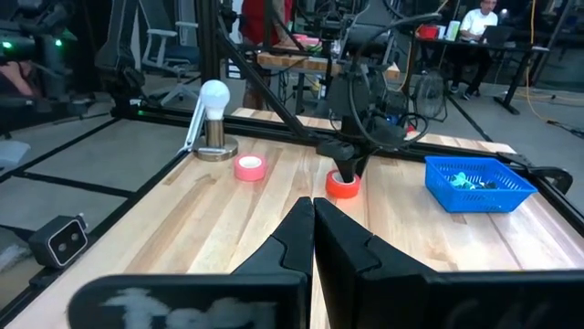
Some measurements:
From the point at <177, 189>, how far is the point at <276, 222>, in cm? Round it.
19 cm

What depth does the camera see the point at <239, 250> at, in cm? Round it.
41 cm

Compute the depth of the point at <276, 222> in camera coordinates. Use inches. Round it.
18 in

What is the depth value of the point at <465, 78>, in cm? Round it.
395 cm

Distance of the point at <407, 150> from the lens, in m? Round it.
0.69 m

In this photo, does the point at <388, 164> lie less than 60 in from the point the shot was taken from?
yes

